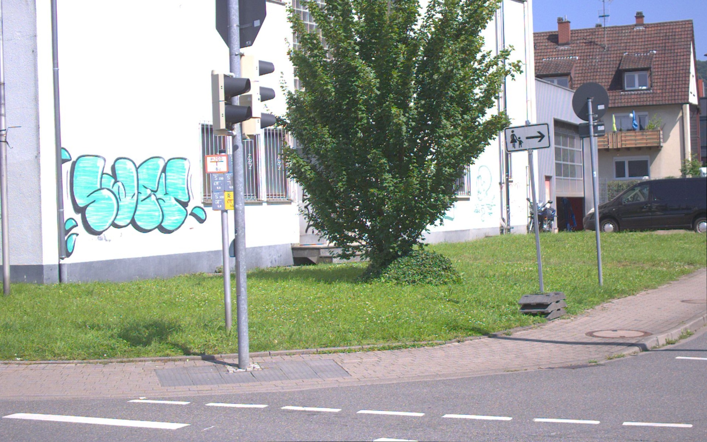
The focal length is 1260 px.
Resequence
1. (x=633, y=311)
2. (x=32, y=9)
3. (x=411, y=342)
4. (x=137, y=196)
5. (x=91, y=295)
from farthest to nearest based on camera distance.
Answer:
(x=137, y=196) > (x=32, y=9) > (x=91, y=295) > (x=633, y=311) > (x=411, y=342)

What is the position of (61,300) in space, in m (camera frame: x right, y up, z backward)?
(-4.01, -1.16, -17.48)

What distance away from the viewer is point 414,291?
59.0ft

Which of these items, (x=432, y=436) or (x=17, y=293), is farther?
(x=17, y=293)

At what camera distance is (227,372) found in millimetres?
12526

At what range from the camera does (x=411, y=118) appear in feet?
59.6

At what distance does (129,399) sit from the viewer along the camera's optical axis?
11333 millimetres

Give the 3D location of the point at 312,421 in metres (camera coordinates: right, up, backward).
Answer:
(-0.31, -1.61, -9.95)

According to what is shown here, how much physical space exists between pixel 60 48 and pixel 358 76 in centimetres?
528

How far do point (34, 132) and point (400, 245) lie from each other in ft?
21.3

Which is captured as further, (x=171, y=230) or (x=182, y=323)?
(x=171, y=230)

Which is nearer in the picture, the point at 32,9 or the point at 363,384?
the point at 363,384

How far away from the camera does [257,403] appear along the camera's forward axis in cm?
1098

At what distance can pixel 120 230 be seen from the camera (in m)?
22.2

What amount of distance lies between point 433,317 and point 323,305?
1782mm

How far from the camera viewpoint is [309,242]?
27.2 metres

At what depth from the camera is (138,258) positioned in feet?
74.0

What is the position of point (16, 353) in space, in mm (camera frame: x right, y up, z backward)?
(-3542, -1438, -13348)

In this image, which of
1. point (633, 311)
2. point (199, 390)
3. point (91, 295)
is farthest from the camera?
point (91, 295)

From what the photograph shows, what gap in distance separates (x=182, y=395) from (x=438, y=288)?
7193 mm

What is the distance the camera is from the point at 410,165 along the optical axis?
1979 centimetres

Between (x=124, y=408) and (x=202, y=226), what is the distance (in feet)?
44.5

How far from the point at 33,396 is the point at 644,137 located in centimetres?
7156
